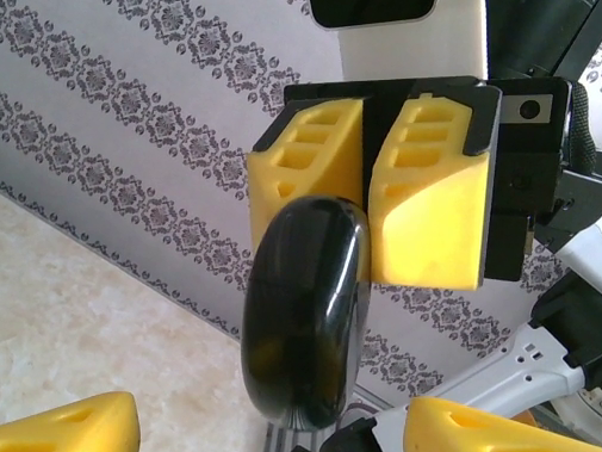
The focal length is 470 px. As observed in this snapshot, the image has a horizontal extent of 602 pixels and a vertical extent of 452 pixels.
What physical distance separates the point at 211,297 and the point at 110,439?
72.3cm

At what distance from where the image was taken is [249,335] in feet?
0.272

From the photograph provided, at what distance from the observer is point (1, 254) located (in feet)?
1.861

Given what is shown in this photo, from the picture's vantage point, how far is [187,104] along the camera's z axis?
2.229 feet

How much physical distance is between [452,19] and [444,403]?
0.128m

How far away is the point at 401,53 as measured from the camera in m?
0.172

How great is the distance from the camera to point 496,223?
165 millimetres

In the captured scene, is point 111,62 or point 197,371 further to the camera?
point 111,62

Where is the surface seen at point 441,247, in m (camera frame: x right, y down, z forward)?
(0.032, 0.005, 0.109)

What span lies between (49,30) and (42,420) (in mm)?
735

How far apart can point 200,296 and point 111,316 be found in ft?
0.660

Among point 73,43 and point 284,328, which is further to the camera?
point 73,43

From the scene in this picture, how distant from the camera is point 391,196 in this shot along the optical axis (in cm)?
10.5

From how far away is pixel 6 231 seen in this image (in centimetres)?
60.6

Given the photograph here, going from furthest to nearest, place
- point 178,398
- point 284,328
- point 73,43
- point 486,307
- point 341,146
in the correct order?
1. point 486,307
2. point 73,43
3. point 178,398
4. point 341,146
5. point 284,328

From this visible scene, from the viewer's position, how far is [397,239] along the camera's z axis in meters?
0.103

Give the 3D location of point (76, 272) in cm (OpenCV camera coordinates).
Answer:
(-31.0, 6.4, 62.6)

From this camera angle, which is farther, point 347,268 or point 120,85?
point 120,85

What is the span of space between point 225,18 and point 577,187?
20.70 inches

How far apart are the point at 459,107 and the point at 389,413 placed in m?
0.410

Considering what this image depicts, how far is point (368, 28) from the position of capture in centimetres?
16.8

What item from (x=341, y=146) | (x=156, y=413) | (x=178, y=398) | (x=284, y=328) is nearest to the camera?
(x=284, y=328)

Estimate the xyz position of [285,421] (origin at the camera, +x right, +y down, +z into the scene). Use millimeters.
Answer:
(-3, 35, 83)
